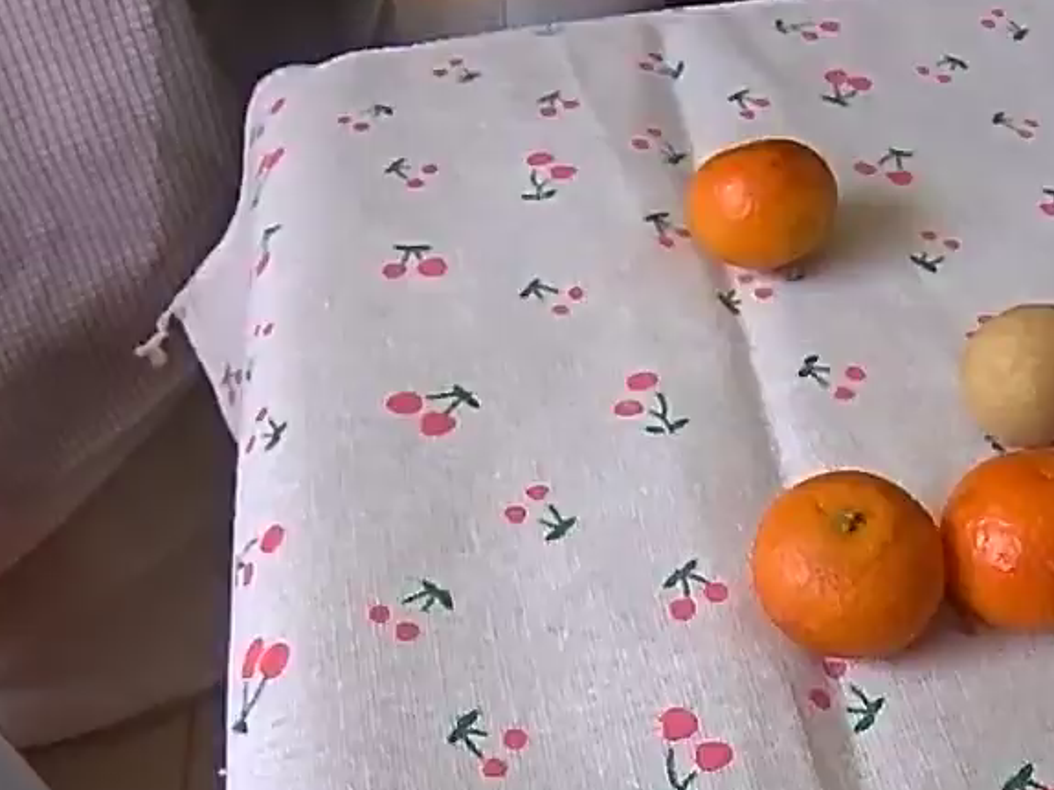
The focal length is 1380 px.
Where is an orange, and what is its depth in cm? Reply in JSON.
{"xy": [1038, 533], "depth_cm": 21.4}
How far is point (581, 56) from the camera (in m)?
0.343
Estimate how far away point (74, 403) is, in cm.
46.9
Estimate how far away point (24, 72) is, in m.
0.377
